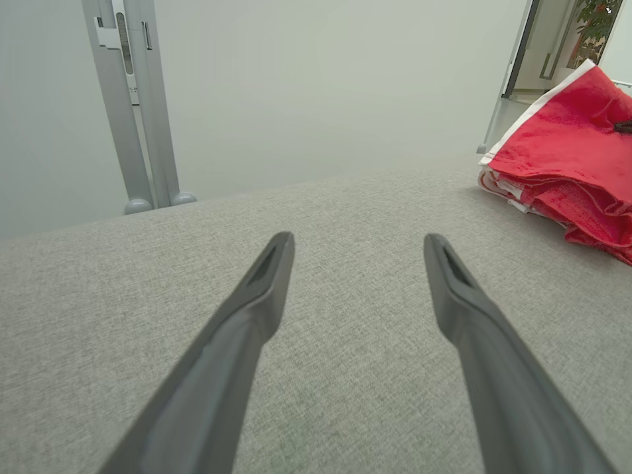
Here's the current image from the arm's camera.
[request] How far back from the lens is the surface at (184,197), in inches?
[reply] About 23.3in
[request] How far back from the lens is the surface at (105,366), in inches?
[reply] About 6.0in
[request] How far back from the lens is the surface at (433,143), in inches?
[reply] About 35.1in
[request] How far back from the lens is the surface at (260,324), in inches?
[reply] About 3.2in
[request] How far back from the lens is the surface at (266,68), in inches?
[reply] About 22.0in
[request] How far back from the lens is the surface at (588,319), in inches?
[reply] About 7.5in
